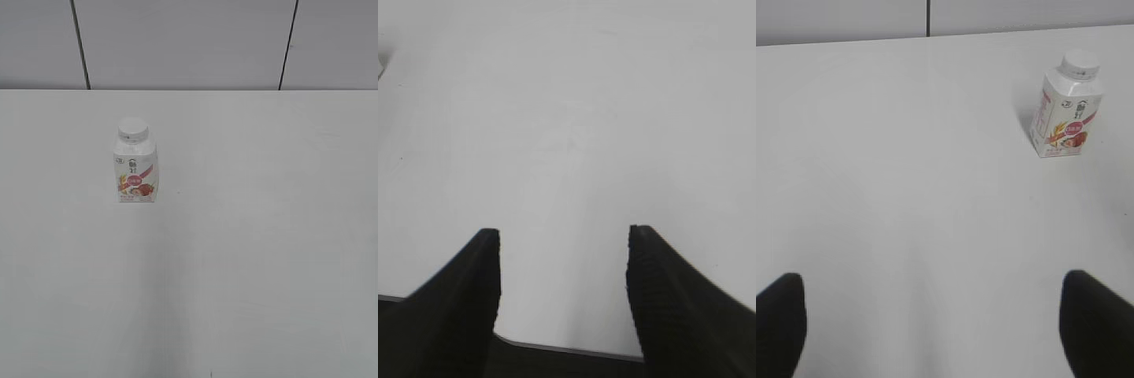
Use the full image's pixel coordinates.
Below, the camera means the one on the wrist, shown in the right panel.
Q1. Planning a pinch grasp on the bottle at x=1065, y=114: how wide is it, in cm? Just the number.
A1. 5.8

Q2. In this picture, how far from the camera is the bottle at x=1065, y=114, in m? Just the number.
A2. 0.429

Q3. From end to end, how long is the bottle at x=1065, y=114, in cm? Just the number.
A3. 11.9

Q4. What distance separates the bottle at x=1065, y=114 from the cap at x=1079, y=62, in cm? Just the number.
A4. 5.4

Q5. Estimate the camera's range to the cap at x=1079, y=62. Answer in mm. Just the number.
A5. 405

